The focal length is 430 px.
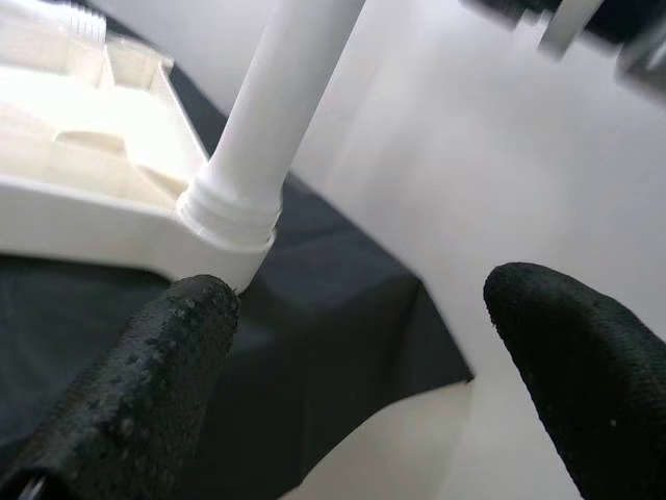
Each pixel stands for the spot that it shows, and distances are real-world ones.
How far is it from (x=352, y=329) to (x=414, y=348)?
0.335 feet

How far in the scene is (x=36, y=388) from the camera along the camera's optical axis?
167 mm

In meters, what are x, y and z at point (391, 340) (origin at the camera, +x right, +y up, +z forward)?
(0.053, -0.088, 0.408)

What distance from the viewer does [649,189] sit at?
333 millimetres

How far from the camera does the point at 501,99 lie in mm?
390

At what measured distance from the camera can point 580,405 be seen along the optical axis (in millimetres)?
70

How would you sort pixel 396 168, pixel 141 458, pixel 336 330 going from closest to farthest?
1. pixel 141 458
2. pixel 336 330
3. pixel 396 168

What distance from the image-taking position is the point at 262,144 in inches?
9.10

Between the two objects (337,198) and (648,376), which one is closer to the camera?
(648,376)

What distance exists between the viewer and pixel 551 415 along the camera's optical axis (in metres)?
0.078

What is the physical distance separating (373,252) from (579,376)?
1.188 feet

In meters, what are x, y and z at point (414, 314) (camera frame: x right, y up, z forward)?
(0.079, -0.066, 0.431)

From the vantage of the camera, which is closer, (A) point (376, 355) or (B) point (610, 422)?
(B) point (610, 422)

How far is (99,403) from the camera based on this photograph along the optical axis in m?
0.056

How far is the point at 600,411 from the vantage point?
6.6cm

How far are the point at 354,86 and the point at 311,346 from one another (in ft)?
0.994

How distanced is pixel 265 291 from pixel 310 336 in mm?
49

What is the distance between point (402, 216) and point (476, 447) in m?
0.242

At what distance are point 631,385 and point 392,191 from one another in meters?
0.403

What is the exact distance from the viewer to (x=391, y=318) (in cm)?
40.4

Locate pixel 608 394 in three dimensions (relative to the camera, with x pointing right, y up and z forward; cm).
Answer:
(4.1, -2.2, 6.4)

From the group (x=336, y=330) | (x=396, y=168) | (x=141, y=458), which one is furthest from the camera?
(x=396, y=168)

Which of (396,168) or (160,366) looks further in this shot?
(396,168)
